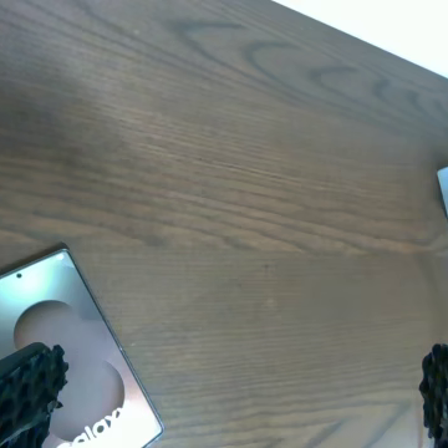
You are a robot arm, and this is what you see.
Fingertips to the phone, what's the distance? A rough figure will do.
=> Distance is 10 inches.
